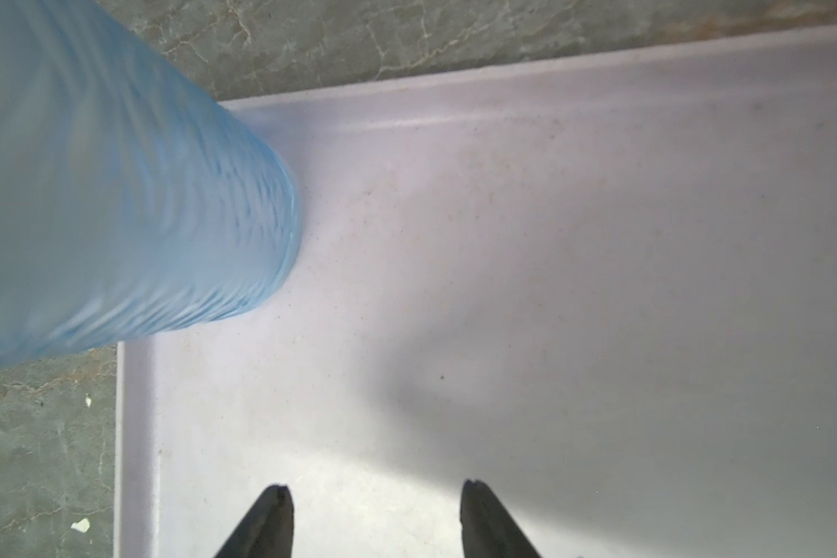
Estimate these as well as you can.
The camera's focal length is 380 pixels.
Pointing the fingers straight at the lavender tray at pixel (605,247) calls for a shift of 7 cm to the right and 5 cm up.
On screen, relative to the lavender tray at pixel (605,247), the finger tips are lower.
